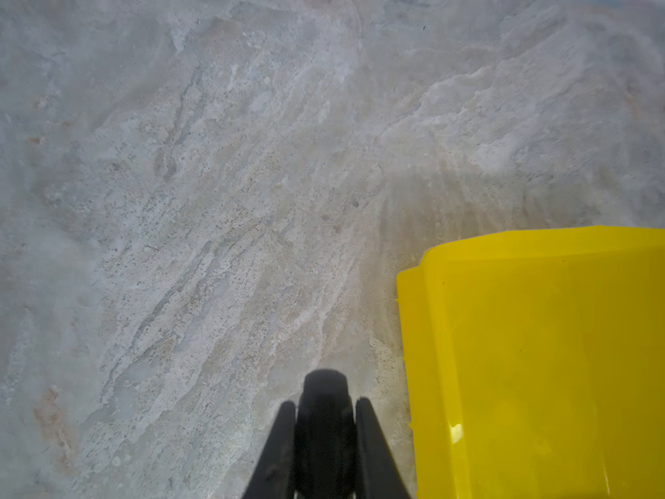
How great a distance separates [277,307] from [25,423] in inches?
7.40

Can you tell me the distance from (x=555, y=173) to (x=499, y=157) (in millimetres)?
56

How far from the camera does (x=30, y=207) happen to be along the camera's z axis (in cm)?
20.7

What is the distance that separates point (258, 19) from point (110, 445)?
13.48 inches

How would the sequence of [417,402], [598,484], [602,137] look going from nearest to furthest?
[417,402] < [598,484] < [602,137]

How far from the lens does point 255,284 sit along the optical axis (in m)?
0.221

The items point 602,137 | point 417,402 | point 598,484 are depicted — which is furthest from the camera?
point 602,137

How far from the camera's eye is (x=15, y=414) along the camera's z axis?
0.609 ft

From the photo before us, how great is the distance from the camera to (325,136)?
246 mm

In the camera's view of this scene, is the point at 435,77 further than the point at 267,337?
Yes

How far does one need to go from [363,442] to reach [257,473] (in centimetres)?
2.6

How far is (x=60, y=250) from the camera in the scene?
205 millimetres

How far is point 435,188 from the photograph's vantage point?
0.253 metres

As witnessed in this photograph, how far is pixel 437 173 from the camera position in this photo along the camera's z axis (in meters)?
0.255

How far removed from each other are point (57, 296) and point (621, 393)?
428 mm

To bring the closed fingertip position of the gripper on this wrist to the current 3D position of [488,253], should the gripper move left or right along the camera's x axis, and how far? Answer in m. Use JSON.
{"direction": "right", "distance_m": 0.097}

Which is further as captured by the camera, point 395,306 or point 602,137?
point 602,137

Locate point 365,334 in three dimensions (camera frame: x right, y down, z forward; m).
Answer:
(0.026, 0.065, 0.227)

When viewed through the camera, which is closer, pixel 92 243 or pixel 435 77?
pixel 92 243

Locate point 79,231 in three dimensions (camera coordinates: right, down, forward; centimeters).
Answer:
(-19.5, -1.3, 20.9)

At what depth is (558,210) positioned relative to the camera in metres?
0.266

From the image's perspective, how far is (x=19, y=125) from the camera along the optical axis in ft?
0.703

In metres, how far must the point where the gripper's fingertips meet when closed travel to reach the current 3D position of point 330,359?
0.131

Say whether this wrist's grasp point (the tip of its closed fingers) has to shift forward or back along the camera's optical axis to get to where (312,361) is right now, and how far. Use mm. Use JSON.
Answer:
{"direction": "forward", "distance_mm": 125}

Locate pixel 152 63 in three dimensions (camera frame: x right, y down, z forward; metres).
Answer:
(-0.154, -0.148, 0.235)

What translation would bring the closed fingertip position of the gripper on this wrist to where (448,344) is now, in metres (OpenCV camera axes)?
(0.068, -0.003, 0.064)

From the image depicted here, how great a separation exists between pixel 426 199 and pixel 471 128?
80 millimetres
